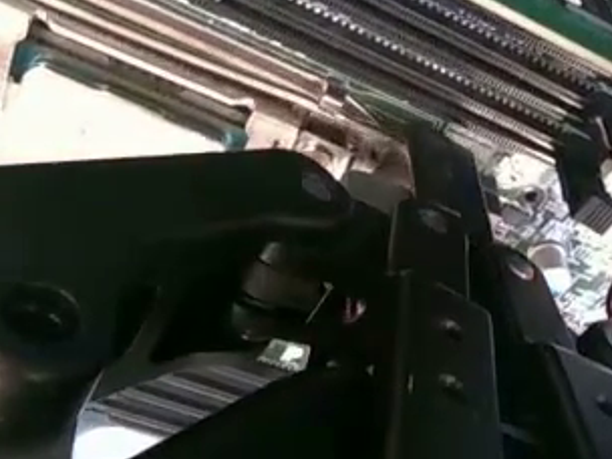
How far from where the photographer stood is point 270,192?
4.19 inches

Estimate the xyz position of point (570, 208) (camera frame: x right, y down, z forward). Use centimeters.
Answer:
(4.8, -0.4, 13.9)

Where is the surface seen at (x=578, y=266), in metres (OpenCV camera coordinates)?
(0.060, 0.008, 0.171)

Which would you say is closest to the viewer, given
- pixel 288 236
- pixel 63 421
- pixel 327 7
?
pixel 63 421

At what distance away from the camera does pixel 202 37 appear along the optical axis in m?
0.141

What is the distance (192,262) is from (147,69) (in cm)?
5.9

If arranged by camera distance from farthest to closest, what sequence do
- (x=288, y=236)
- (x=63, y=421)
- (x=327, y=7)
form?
(x=327, y=7), (x=288, y=236), (x=63, y=421)

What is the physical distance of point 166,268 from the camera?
9.2 cm

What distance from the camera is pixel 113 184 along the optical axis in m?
0.093

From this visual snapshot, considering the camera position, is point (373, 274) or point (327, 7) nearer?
point (373, 274)

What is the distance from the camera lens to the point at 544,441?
8.4 cm

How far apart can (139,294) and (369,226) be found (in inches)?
1.55

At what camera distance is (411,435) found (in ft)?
0.237

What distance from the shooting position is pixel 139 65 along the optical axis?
143mm

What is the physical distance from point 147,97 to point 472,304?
0.079m

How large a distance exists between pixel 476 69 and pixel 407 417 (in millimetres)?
80

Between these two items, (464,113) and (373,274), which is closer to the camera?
(373,274)

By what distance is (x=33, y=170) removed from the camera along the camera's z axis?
8.9cm

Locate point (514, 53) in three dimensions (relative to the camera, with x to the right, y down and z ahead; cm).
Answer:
(3.7, -3.1, 13.6)

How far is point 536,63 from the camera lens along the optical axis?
137 mm

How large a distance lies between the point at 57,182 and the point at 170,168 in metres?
0.016

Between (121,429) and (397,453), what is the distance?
167 mm
